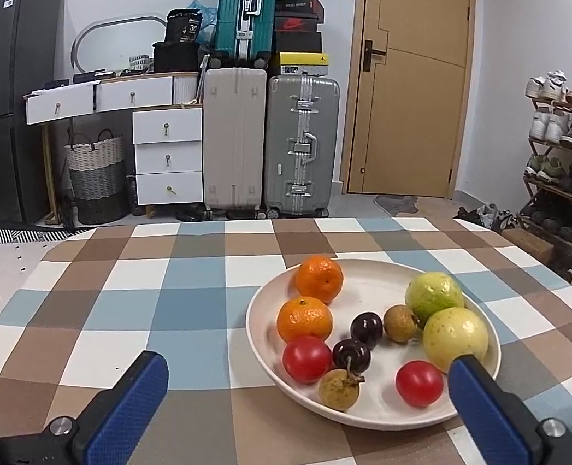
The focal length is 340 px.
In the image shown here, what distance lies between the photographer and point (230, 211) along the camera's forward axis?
2.23 meters

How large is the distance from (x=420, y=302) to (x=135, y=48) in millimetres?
2670

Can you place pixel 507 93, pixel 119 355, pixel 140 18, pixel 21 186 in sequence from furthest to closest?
pixel 507 93 > pixel 140 18 > pixel 21 186 > pixel 119 355

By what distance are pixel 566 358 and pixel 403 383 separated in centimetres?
24.6

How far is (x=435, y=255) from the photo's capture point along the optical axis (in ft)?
1.73

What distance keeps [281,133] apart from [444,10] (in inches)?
83.61

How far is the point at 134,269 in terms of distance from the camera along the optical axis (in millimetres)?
435

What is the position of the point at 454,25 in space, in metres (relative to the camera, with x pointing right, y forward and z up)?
(1.543, 2.453, 2.003)

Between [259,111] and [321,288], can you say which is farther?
[259,111]

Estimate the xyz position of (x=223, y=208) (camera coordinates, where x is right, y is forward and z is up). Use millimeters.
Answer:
(-415, 2215, 163)

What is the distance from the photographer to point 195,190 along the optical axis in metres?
2.17

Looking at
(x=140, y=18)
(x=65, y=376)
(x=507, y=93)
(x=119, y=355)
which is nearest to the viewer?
(x=65, y=376)

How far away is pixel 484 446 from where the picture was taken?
0.07 metres

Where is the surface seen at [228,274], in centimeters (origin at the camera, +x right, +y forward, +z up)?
(-7.6, 43.9, -5.4)

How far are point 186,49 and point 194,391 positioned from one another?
7.034ft

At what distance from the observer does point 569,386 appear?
9.25 inches

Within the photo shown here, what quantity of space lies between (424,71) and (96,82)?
2.63m

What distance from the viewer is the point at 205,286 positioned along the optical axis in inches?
16.05

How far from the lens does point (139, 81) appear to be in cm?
181.5

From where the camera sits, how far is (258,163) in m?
2.14

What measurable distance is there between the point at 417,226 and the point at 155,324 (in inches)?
20.63

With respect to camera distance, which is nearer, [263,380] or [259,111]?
[263,380]

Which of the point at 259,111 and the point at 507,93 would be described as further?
the point at 507,93
